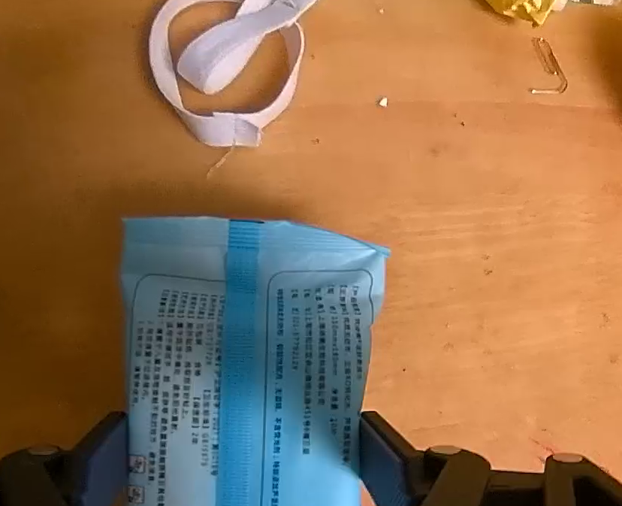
**At which pixel can you see the table, and how far away, in centimetres? If it isn't there, say "can't see it".**
(505, 309), 20.6 cm

